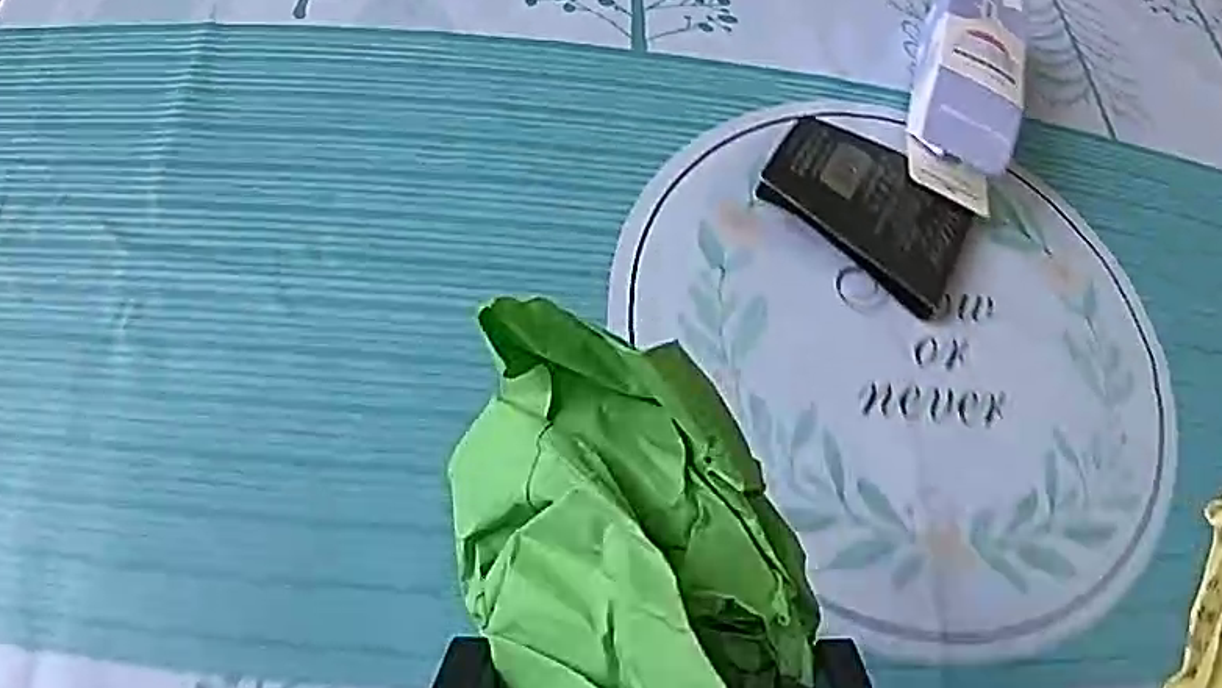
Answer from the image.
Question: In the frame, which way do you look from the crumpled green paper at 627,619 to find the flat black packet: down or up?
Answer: up

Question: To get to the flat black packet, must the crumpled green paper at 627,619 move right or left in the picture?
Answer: right

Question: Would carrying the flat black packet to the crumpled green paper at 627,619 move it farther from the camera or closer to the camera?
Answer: closer

